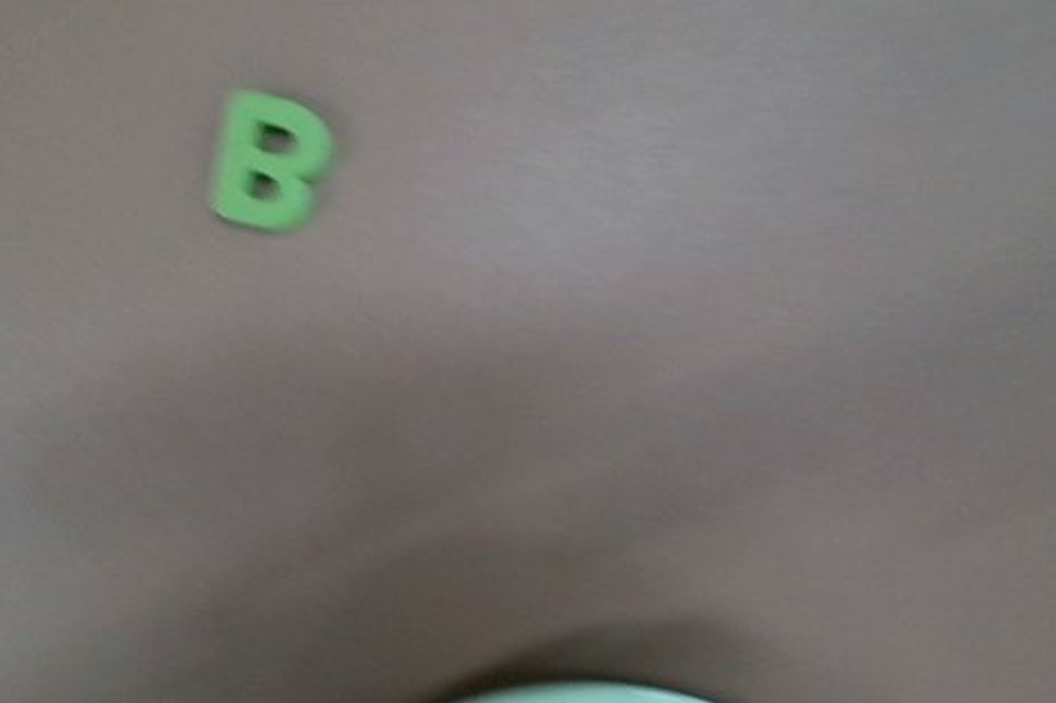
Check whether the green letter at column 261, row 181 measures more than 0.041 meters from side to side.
no
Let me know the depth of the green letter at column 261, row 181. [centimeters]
22.1
